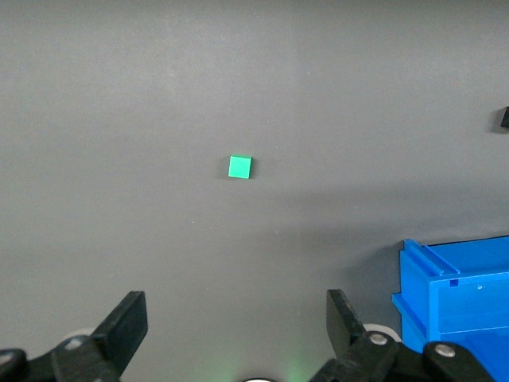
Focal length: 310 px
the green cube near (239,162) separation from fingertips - 40.7 cm
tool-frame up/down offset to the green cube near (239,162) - up by 8.4 cm
